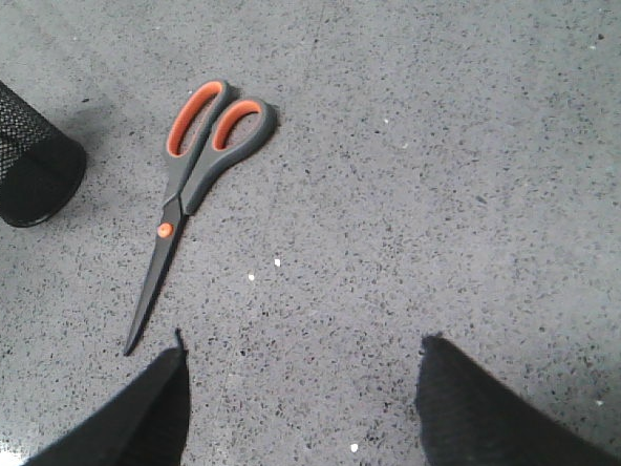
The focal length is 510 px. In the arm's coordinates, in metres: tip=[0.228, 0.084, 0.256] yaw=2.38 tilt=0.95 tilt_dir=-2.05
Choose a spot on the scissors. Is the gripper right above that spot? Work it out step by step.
Scissors: at (194, 167)
Going straight down, the gripper lands at: (427, 458)
Offset right in the picture ≈ -0.124 m
Offset up in the picture ≈ 0.188 m
Picture right, in the arm's axes = (cos(yaw), sin(yaw)) = (cos(2.38), sin(2.38)) = (-0.724, 0.690)
Picture up, in the arm's axes = (-sin(yaw), cos(yaw)) = (-0.690, -0.724)
Move = offset right × picture right + offset up × picture up = -0.124 × (-0.724, 0.690) + 0.188 × (-0.690, -0.724) = (-0.040, -0.222) m
New position = tip + move = (0.228, 0.084) + (-0.040, -0.222) = (0.188, -0.138) m
Distance to move = √((-0.040)² + (-0.222)²) = 0.226 m
Lined up (within 0.02 m)? 0.226 ≥ 0.02, so no
